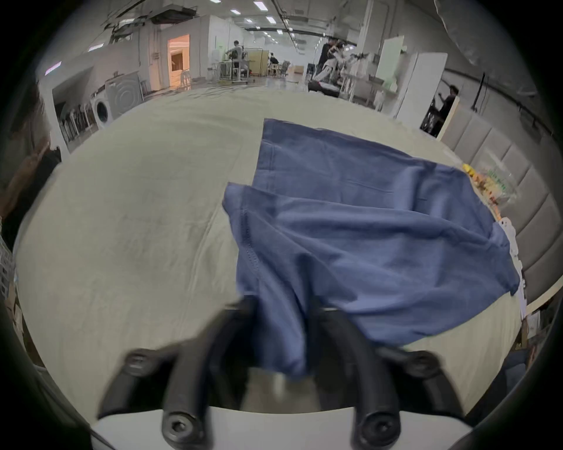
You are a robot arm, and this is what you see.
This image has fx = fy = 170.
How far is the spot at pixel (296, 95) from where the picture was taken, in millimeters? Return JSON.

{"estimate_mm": 487}

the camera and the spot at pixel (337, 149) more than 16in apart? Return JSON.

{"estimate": false}

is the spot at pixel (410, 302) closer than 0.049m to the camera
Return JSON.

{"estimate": false}

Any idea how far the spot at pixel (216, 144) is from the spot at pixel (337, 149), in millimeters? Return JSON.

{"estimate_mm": 197}

